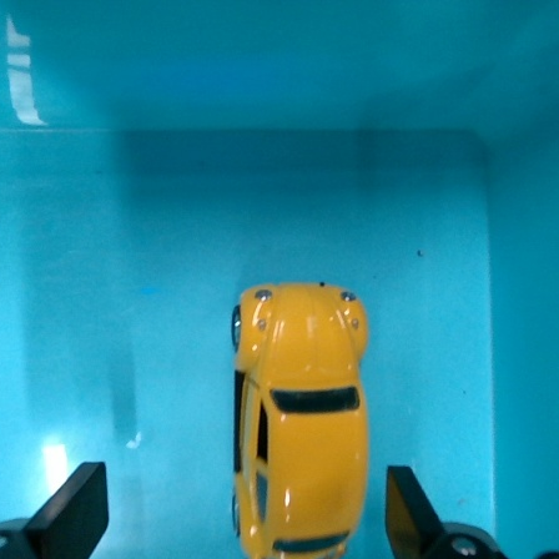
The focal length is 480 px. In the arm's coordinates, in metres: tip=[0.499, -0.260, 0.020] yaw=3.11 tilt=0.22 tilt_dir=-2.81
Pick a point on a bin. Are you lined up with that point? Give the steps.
Bin: at (69, 312)
Where the gripper would land: (247, 464)
Offset right in the picture ≈ -0.068 m
Offset up in the picture ≈ 0.054 m
Picture right, in the arm's axes = (cos(yaw), sin(yaw)) = (cos(3.11), sin(3.11)) = (-1.000, 0.032)
Picture up, in the arm's axes = (-sin(yaw), cos(yaw)) = (-0.032, -1.000)
Move = offset right × picture right + offset up × picture up = -0.068 × (-1.000, 0.032) + 0.054 × (-0.032, -1.000) = (0.066, -0.056) m
Target = tip + move = (0.499, -0.260) + (0.066, -0.056) = (0.565, -0.316) m
Distance to move = √(0.066² + (-0.056)²) = 0.087 m
Lined up (within 0.02 m)? 0.087 ≥ 0.02, so no
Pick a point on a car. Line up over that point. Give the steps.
Car: at (300, 429)
Where the gripper would land: (247, 464)
Offset right in the picture ≈ 0.016 m
Offset up in the picture ≈ 0.015 m
Picture right, in the arm's axes = (cos(yaw), sin(yaw)) = (cos(3.11), sin(3.11)) = (-1.000, 0.032)
Picture up, in the arm's axes = (-sin(yaw), cos(yaw)) = (-0.032, -1.000)
Move = offset right × picture right + offset up × picture up = 0.016 × (-1.000, 0.032) + 0.015 × (-0.032, -1.000) = (-0.016, -0.014) m
Target = tip + move = (0.499, -0.260) + (-0.016, -0.014) = (0.483, -0.274) m
Distance to move = √((-0.016)² + (-0.014)²) = 0.021 m
Already lined up (within 0.02 m)? 0.021 ≥ 0.02, so no
